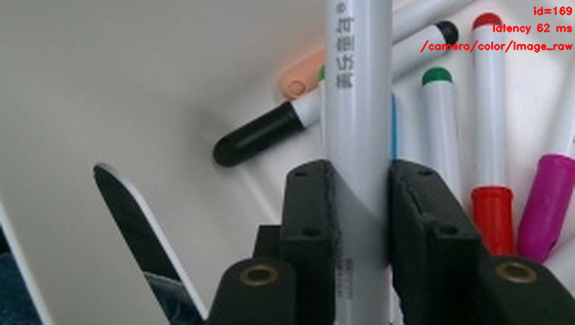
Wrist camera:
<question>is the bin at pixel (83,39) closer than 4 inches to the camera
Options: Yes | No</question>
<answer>No</answer>
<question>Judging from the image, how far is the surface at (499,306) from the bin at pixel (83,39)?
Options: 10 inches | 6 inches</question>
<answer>6 inches</answer>
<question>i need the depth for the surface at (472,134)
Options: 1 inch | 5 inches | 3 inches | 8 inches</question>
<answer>8 inches</answer>
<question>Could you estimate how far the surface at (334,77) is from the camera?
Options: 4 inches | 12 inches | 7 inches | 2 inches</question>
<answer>4 inches</answer>
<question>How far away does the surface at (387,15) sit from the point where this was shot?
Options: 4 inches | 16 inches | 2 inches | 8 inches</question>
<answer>4 inches</answer>
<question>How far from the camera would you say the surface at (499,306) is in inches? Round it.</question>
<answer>2 inches</answer>
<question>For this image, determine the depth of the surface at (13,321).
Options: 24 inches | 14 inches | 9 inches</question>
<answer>9 inches</answer>
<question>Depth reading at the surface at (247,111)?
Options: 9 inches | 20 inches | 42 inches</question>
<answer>9 inches</answer>
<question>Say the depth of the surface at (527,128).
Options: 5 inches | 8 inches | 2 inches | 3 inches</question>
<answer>8 inches</answer>
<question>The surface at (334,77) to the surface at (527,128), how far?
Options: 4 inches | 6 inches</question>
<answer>6 inches</answer>
